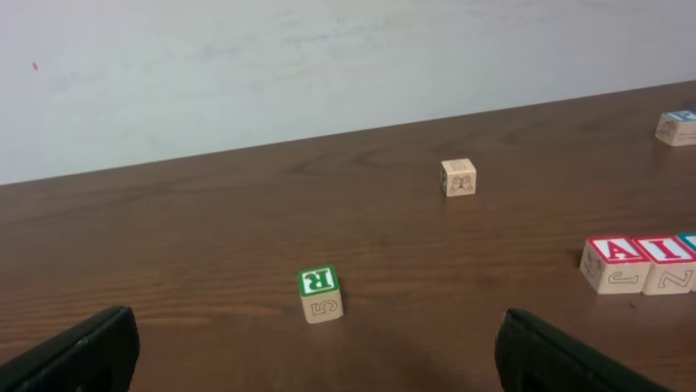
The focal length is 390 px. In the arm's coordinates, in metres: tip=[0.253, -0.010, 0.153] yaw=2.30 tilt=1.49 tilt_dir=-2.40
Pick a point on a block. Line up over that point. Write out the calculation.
Block: at (319, 285)
Spot straight below the gripper: below the image
Error right in the image: about -0.014 m
Error up in the image: about 0.156 m
Image right, in the arm's axes = (cos(yaw), sin(yaw)) = (cos(2.30), sin(2.30)) = (-0.666, 0.746)
Image up, in the arm's axes = (-sin(yaw), cos(yaw)) = (-0.746, -0.666)
Move = error right * image right + error up * image up = -0.014 * (-0.666, 0.746) + 0.156 * (-0.746, -0.666) = (-0.107, -0.114) m
Goal = tip + move = (0.253, -0.010) + (-0.107, -0.114) = (0.146, -0.124) m
Length of the move = sqrt((-0.107)^2 + (-0.114)^2) = 0.156 m
Lined up before the move (within 0.02 m)? 0.156 >= 0.02, so no
